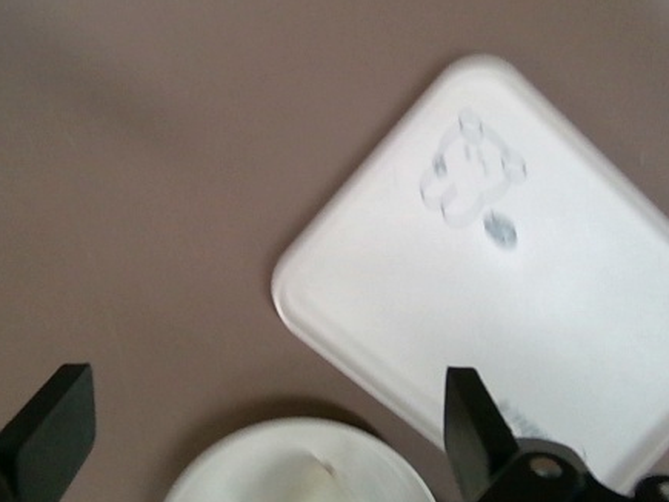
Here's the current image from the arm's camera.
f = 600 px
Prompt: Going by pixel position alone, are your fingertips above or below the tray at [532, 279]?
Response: The fingertips appear below the tray at [532, 279] in the 2D image.

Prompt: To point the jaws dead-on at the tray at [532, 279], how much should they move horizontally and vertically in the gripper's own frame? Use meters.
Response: It's 0.164 m right and 0.029 m down.

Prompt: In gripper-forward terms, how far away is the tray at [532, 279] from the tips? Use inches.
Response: Looks like 9.4 in.

